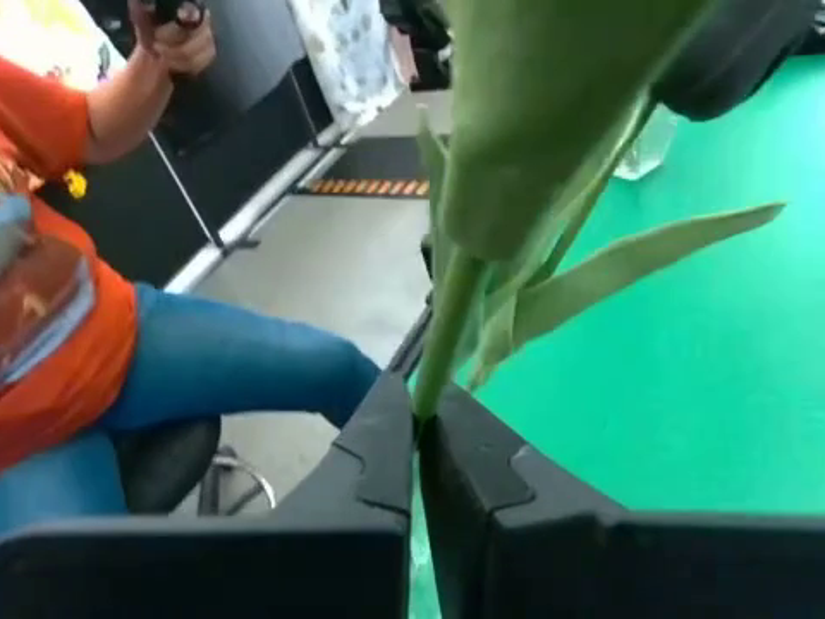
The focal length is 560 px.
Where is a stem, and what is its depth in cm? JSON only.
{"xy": [461, 284], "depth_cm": 8.3}
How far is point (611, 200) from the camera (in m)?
0.532
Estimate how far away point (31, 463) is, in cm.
69.4
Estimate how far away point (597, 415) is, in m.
0.367
